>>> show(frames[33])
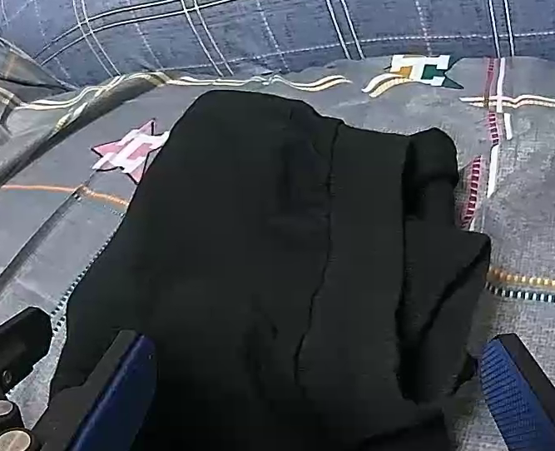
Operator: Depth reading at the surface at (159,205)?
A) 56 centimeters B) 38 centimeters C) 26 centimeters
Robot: C)
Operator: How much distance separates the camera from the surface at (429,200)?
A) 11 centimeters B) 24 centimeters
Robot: B)
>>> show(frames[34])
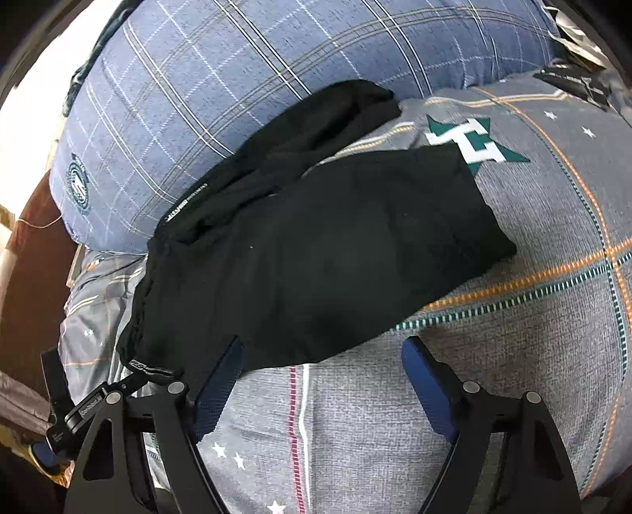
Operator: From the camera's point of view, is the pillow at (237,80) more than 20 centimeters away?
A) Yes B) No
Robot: A)
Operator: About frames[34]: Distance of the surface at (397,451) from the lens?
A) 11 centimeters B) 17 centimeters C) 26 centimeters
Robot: A)
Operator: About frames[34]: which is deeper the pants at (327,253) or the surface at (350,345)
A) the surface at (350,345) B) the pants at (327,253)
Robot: B)
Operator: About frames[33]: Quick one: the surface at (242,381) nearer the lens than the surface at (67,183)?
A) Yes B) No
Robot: A)
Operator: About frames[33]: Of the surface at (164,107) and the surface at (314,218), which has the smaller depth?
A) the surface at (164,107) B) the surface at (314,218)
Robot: B)
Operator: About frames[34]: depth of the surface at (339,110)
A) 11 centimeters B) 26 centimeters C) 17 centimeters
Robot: B)
